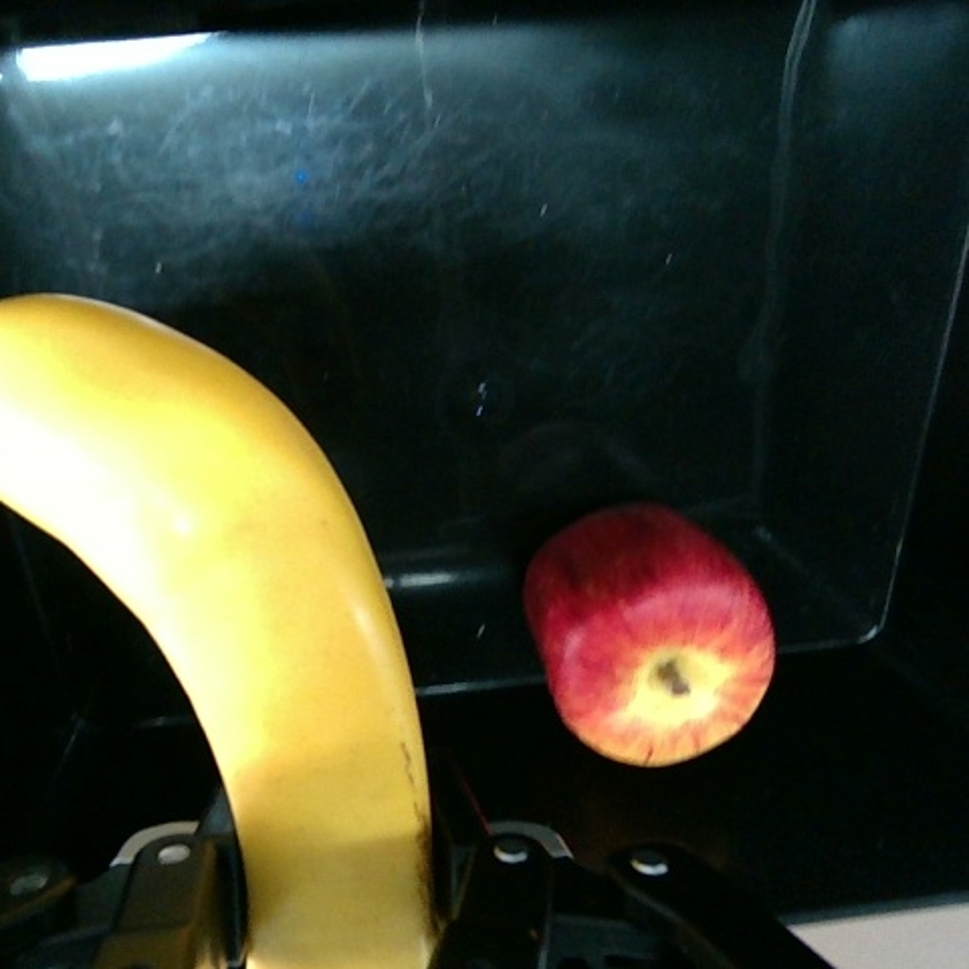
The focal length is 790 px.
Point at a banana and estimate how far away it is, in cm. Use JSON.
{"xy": [101, 422], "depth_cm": 10.8}
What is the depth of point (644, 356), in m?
0.241
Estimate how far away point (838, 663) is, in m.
0.288
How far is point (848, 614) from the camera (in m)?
0.291
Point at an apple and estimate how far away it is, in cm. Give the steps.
Location: (649, 620)
Endpoints: (612, 509), (694, 756)
Span in the image = sqrt((694 - 612)^2 + (756 - 509)^2) = 260 px
Real span: about 7.5 cm
Distance from the camera = focal length * real span / span in the image = 790 * 7.5 / 260 = 22.8 cm
